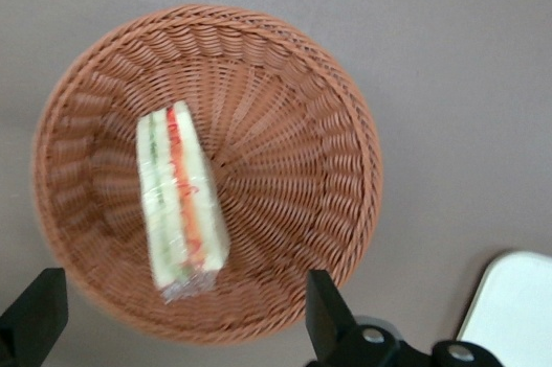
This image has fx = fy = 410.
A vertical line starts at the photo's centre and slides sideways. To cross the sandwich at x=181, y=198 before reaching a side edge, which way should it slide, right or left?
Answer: left
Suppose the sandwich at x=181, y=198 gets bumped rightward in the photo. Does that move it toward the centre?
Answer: yes
